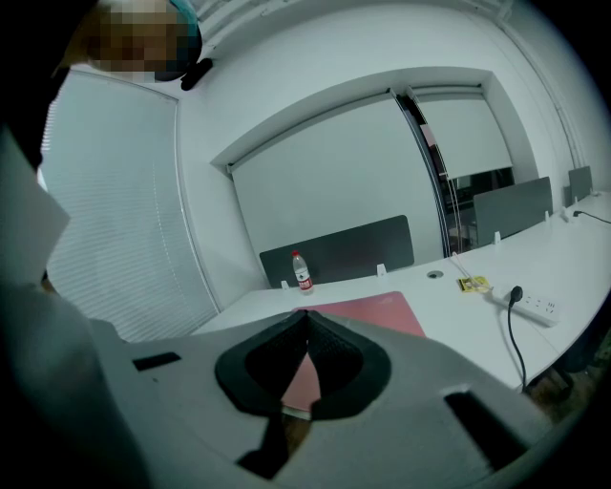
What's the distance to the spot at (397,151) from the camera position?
I'd estimate 0.661 m.
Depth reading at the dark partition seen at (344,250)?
0.682 m or so.
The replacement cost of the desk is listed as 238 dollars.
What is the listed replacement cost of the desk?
238 dollars
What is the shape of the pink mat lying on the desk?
Rectangular
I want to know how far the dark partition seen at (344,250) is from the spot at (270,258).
Approximately 0.433 m.
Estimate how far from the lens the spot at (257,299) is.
The depth is 0.816 m.
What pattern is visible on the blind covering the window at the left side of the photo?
Thin horizontal slats
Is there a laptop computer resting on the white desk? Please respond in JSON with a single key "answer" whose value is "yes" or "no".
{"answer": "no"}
